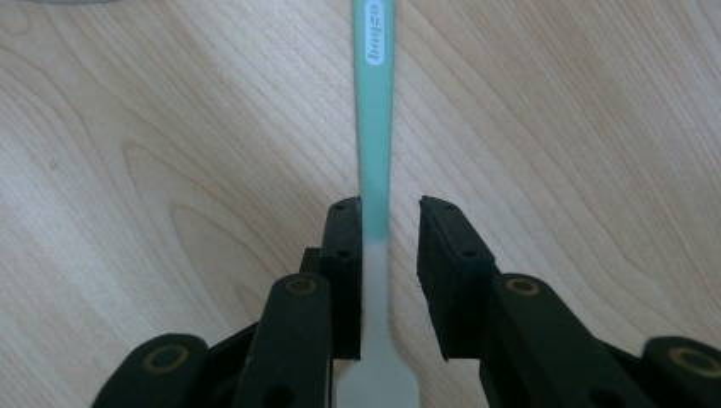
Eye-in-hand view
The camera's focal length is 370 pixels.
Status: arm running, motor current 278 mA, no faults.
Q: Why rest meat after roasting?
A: Resting lets the juices settle so less runs out when the meat is cut.
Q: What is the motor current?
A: The motor current is 278 mA.
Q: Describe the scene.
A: A long utensil, teal at one end and whitish at the other, lies on a light wood-grain surface. Two black gripper fingers are positioned on either side of it. A bit of a grey curved edge shows at the top left.
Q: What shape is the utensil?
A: Long and thin, widening at one end
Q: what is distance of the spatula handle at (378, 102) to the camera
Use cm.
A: about 13.6cm
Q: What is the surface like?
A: Light wood grain
